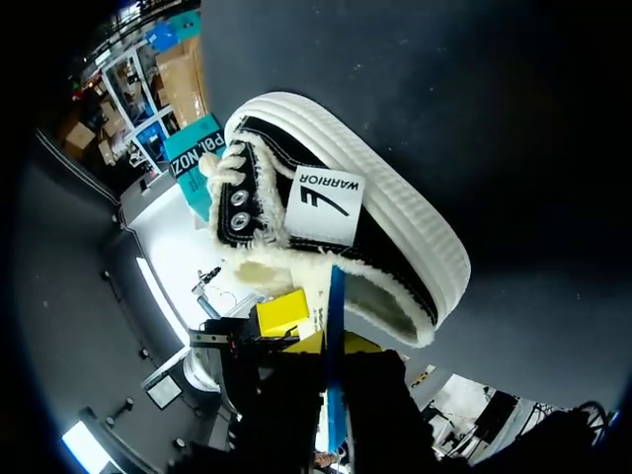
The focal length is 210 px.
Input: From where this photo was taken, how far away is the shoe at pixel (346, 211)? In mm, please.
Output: Approximately 102 millimeters.
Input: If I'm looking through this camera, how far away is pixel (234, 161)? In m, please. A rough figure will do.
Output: Approximately 0.12 meters.
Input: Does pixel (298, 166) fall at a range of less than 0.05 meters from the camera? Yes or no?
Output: No.
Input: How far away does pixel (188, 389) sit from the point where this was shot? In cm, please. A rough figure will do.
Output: Approximately 214 centimeters.
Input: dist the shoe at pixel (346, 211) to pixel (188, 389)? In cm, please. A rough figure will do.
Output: Approximately 371 centimeters.
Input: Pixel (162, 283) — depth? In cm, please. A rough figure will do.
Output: Approximately 241 centimeters.
